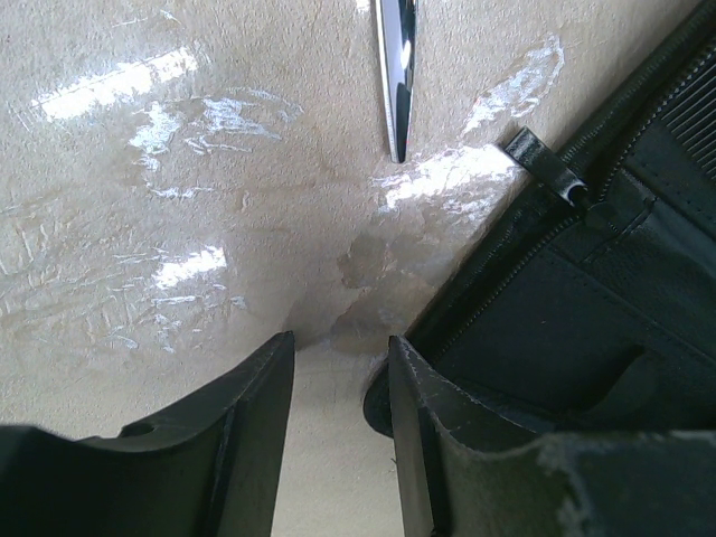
- sensor-to-spot at pixel (182, 298) distance: 13.9 centimeters
- sensor-to-spot at pixel (49, 176) distance: 11.7 centimeters
- sensor-to-spot at pixel (125, 203) distance: 12.3 centimeters
- sensor-to-spot at pixel (697, 180) distance: 13.0 centimeters
- sensor-to-spot at pixel (412, 81) distance: 11.6 centimeters
- sensor-to-spot at pixel (461, 469) distance: 4.5 centimeters
- the spot at pixel (312, 106) depth: 11.7 centimeters
- 3D dist the spot at pixel (697, 180) to the spot at pixel (312, 106): 11.6 centimeters
